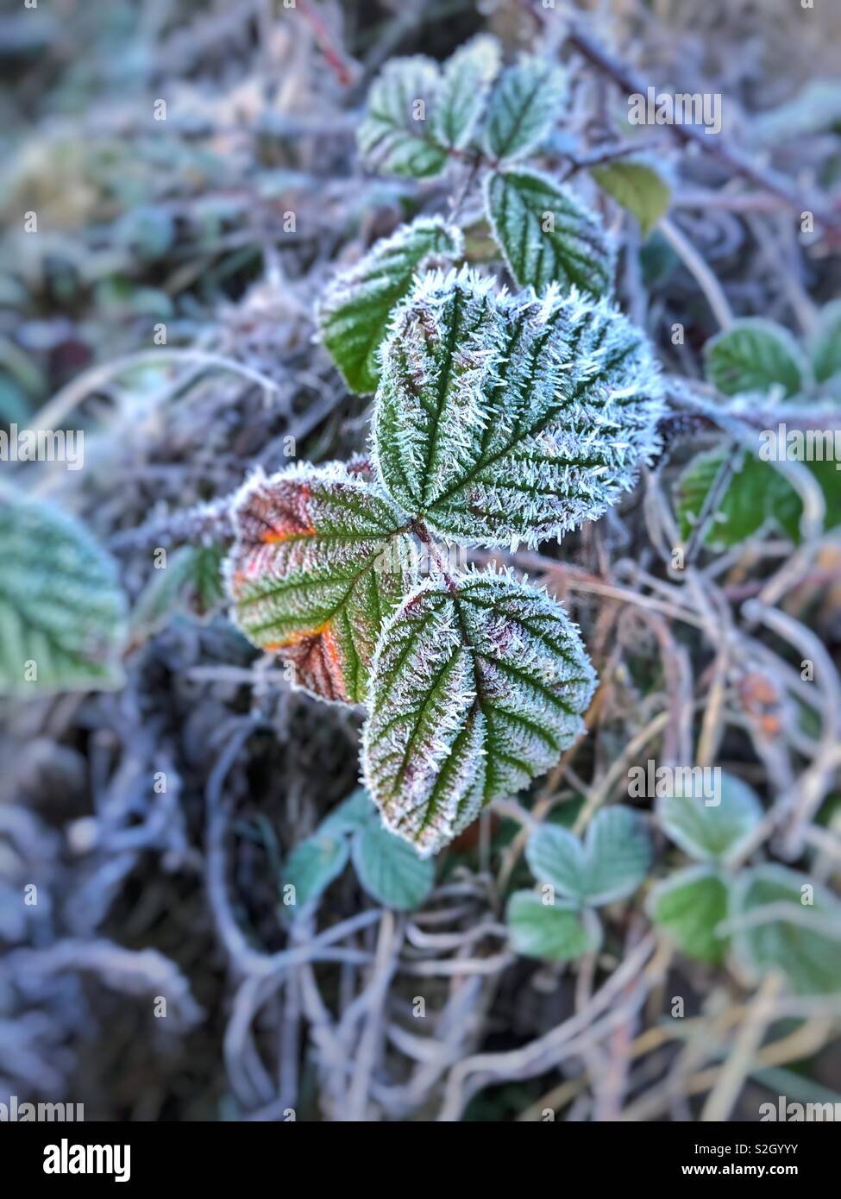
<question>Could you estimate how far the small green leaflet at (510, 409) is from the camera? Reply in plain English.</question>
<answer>Its depth is about 0.220m.</answer>
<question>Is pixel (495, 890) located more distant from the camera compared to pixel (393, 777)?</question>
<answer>yes</answer>
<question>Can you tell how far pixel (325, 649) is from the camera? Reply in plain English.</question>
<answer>0.238m, roughly.</answer>
